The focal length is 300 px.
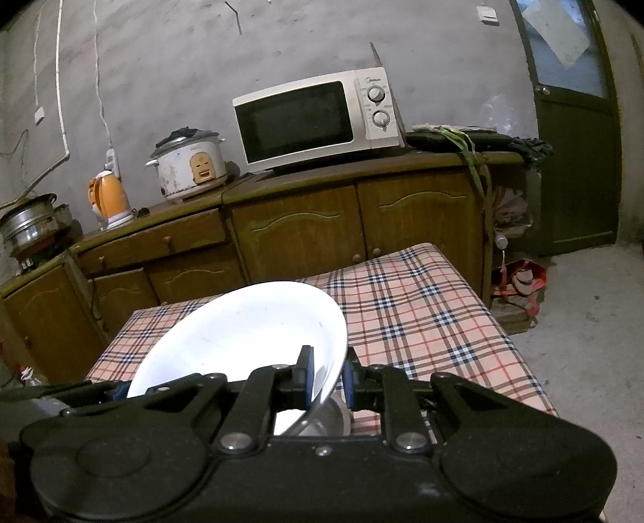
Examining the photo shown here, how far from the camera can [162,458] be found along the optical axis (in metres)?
0.044

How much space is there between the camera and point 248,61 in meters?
1.032

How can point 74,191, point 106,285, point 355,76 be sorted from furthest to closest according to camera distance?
point 74,191 > point 106,285 > point 355,76

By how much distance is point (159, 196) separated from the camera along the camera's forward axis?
132.3 centimetres

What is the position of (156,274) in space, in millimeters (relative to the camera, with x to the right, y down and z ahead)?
(-607, -24, 970)

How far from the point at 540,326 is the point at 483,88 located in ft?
3.553

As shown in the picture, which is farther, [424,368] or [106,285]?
[106,285]

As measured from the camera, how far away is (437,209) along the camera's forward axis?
0.812m

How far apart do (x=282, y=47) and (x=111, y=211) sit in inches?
39.50

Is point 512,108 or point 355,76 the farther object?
point 512,108

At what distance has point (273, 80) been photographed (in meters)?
1.077

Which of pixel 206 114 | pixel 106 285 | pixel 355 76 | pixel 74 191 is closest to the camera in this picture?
pixel 355 76

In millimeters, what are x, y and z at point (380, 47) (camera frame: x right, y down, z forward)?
(241, -1003, 981)

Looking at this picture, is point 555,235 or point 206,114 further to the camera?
point 555,235

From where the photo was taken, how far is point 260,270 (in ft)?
3.070

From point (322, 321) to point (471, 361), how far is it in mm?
354

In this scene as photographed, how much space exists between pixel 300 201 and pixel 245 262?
269 mm

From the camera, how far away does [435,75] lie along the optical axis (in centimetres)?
101.6

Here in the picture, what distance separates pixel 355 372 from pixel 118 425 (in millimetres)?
80

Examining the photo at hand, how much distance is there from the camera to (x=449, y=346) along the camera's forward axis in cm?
46.4

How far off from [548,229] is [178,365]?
1841 mm

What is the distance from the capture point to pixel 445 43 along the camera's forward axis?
3.067 feet

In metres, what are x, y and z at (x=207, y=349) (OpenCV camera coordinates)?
(-0.085, 0.050, 0.204)
